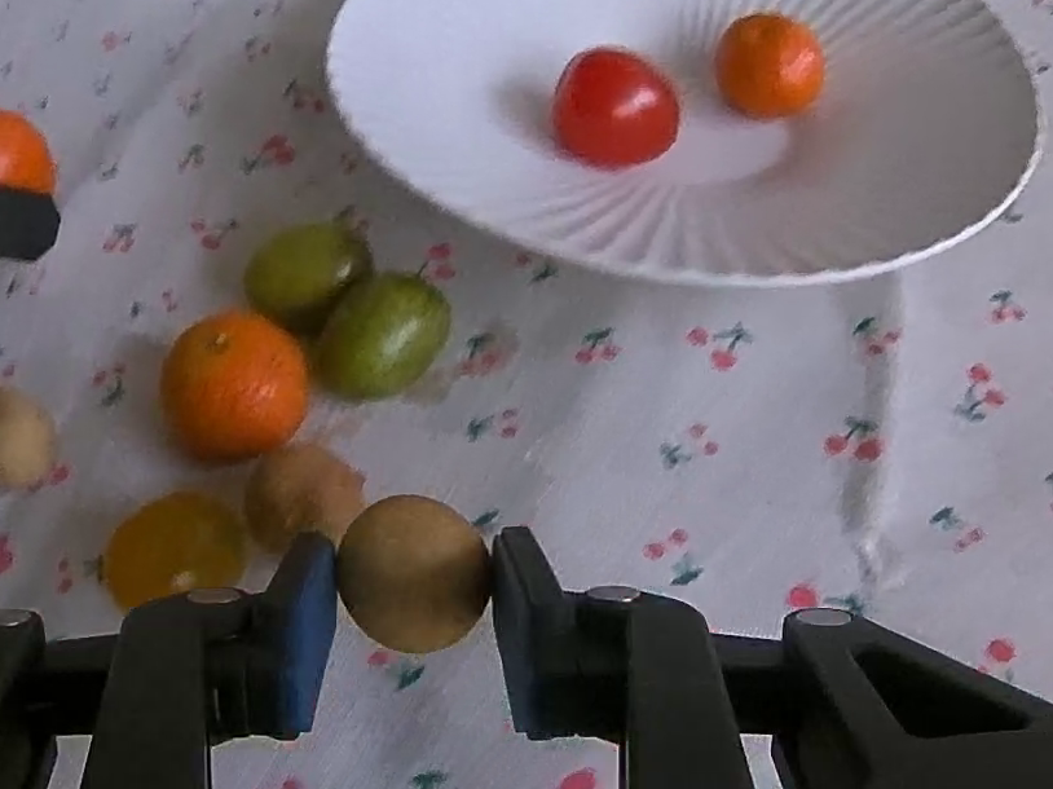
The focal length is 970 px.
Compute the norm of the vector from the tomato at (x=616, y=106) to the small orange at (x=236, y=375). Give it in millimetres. Best guess: 128 mm.
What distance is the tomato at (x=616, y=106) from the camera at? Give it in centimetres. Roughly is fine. 26 cm or so.
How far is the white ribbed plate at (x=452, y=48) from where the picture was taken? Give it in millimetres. Depth: 300 mm.
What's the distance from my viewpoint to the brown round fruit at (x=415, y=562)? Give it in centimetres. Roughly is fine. Maybe 13 cm.
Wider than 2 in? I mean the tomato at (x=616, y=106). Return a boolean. false
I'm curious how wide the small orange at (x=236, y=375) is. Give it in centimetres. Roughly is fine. Best guess: 4 cm.
